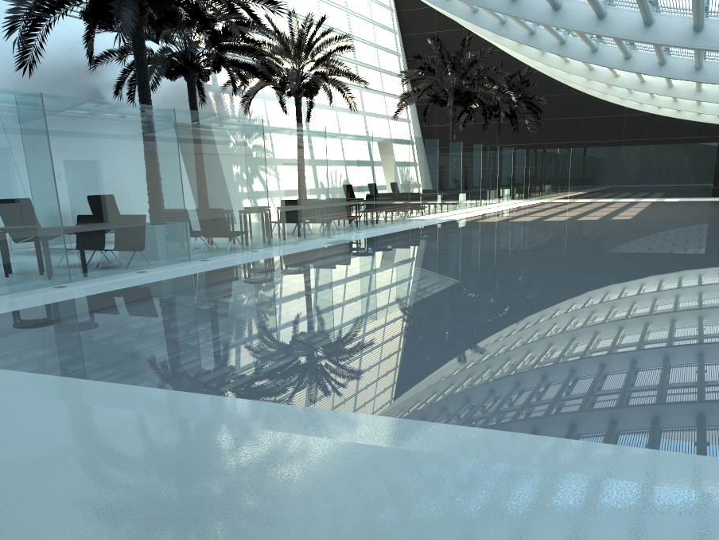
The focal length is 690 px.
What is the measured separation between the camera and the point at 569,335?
6.47 m

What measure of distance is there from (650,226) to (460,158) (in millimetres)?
10109

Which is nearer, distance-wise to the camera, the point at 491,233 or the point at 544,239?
the point at 544,239

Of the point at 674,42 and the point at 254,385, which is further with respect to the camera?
the point at 674,42

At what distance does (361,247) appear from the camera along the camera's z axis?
616 inches

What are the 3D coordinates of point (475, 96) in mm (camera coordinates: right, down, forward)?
(4894, -7144, 31066)

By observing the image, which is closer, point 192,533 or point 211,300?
point 192,533

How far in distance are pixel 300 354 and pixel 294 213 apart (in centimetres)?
1093

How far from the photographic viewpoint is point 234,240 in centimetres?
1457

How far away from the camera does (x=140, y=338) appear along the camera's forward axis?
6898 mm

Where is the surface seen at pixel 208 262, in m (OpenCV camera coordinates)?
(-2.79, -0.12, 13.17)

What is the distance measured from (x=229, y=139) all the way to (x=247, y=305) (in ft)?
21.8

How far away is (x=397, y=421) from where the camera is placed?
166 inches

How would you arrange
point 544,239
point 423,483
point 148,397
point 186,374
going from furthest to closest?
point 544,239 > point 186,374 > point 148,397 > point 423,483

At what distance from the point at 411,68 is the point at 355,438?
41377 millimetres

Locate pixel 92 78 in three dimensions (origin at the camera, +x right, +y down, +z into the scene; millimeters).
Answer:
(-7280, -5099, 20415)

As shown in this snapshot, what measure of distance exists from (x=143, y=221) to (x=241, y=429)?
884 centimetres

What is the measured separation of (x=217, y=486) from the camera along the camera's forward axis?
325 centimetres

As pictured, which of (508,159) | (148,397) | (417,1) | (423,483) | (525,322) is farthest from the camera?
(417,1)

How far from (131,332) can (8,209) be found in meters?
3.88

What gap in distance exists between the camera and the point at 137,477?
3386 millimetres

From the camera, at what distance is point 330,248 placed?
1547 cm

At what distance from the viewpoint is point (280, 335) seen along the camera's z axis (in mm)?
6828
